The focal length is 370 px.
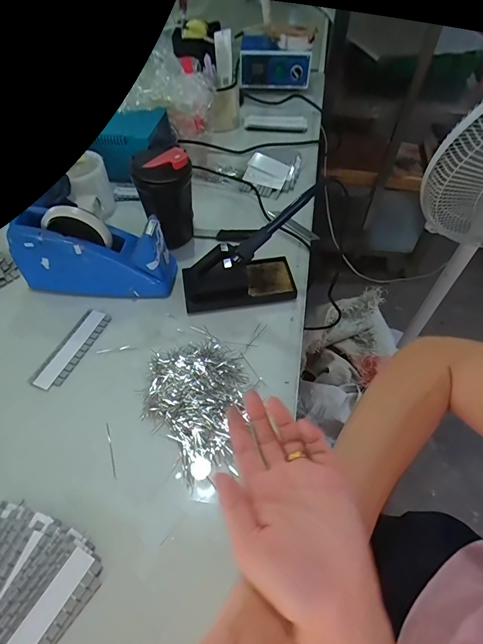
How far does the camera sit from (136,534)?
36.8 centimetres

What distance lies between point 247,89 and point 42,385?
0.83 metres

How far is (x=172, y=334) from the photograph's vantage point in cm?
50.4

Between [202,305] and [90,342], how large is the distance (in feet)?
0.52

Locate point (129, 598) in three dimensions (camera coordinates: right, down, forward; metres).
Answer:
(-0.100, 0.248, 0.335)

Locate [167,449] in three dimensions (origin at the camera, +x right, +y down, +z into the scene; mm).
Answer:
(-83, 142, 419)

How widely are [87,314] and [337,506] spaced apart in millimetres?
419

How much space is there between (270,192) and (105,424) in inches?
18.97

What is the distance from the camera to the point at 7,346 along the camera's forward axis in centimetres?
49.6

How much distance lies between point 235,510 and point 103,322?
34.7 centimetres

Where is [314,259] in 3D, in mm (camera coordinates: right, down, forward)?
(278, -237, 1420)

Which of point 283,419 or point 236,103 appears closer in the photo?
point 283,419

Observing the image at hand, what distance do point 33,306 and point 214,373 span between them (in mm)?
285

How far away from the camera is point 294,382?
1.546 feet

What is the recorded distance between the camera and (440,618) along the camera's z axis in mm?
354

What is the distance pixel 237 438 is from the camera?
12.05 inches

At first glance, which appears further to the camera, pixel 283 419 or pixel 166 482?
pixel 166 482

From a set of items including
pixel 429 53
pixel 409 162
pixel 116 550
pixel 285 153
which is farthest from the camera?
pixel 409 162

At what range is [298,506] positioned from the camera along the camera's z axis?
10.06 inches

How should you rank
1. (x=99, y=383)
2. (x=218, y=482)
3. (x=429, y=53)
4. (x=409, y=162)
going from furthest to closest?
(x=409, y=162), (x=429, y=53), (x=99, y=383), (x=218, y=482)

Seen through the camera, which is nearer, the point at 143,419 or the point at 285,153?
the point at 143,419

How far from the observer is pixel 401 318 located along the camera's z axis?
145.3cm

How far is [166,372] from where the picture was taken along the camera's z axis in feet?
1.53
